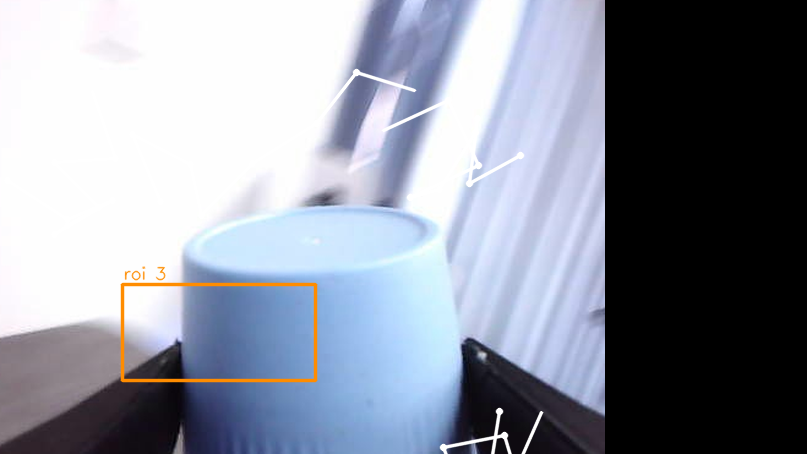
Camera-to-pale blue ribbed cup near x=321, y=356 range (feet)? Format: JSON {"value_ft": 0.3}
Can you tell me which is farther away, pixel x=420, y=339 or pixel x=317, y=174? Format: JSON {"value": "pixel x=317, y=174"}
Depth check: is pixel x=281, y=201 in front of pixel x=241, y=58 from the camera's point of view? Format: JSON {"value": false}
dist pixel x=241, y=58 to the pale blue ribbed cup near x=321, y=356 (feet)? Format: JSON {"value_ft": 3.3}
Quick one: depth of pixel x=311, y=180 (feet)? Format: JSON {"value_ft": 4.5}
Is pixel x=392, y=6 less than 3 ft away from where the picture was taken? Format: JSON {"value": false}
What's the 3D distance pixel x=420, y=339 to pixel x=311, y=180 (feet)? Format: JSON {"value_ft": 4.2}
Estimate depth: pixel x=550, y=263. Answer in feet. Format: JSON {"value_ft": 6.9}
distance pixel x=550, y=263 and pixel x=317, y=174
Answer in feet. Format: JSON {"value_ft": 3.9}
